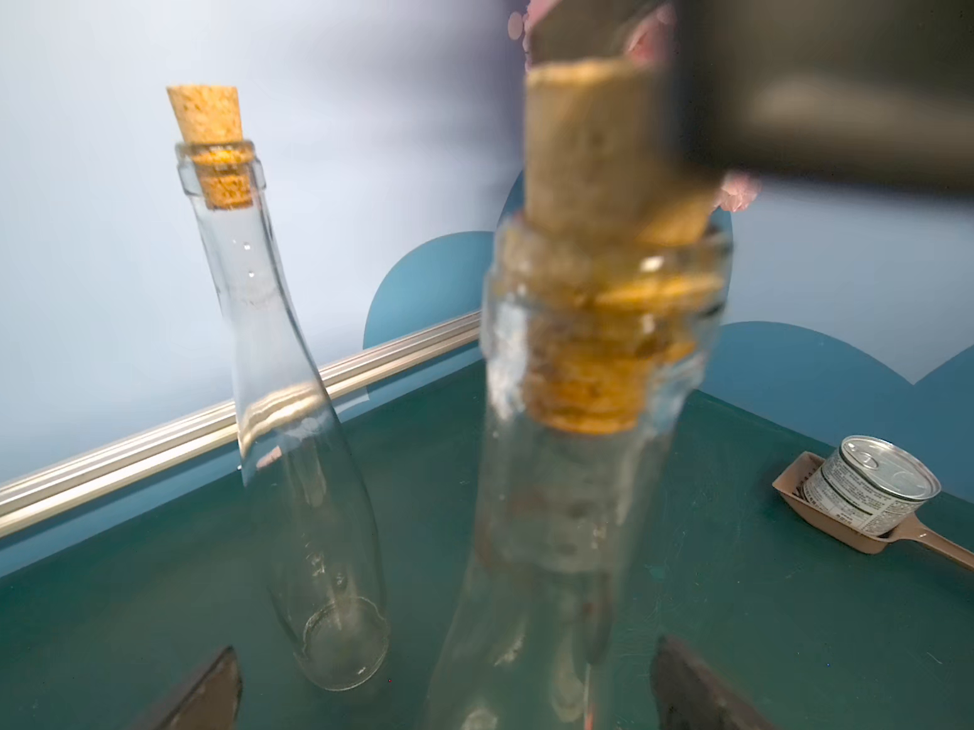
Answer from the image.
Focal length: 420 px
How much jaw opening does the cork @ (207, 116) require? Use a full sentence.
A grasp on the cork @ (207, 116) requires a jaw opening of about 0.018 m.

